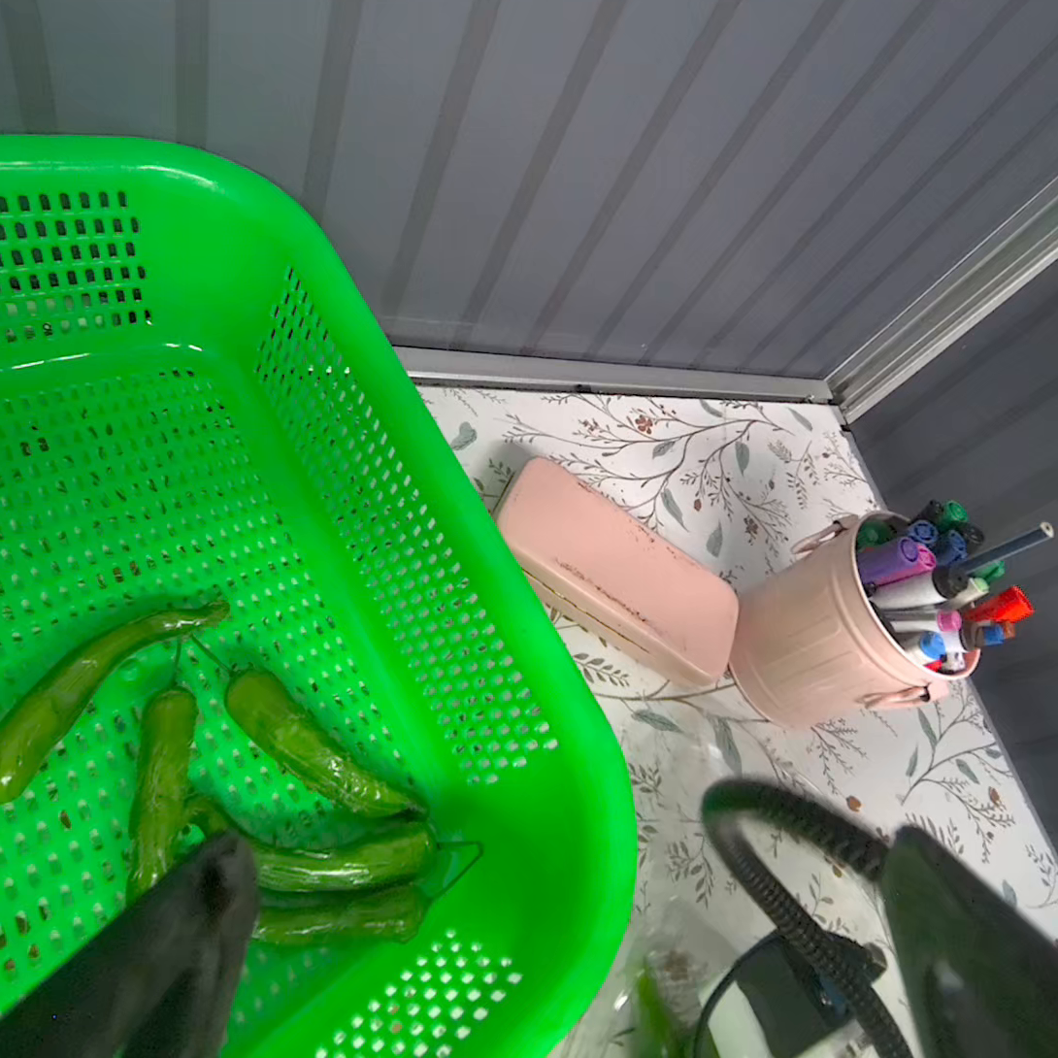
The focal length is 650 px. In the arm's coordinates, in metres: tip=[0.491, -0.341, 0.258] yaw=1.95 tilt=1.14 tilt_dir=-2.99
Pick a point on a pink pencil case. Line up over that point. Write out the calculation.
Pink pencil case: at (619, 576)
Going straight down, the gripper lands at: (315, 940)
Offset right in the picture ≈ 0.134 m
Offset up in the picture ≈ 0.172 m
Picture right, in the arm's axes = (cos(yaw), sin(yaw)) = (cos(1.95), sin(1.95)) = (-0.370, 0.929)
Picture up, in the arm's axes = (-sin(yaw), cos(yaw)) = (-0.929, -0.370)
Move = offset right × picture right + offset up × picture up = 0.134 × (-0.370, 0.929) + 0.172 × (-0.929, -0.370) = (-0.209, 0.061) m
Goal = tip + move = (0.491, -0.341) + (-0.209, 0.061) = (0.282, -0.280) m
Distance to move = √((-0.209)² + 0.061²) = 0.218 m
Lined up before the move (within 0.02 m)? 0.218 ≥ 0.02, so no
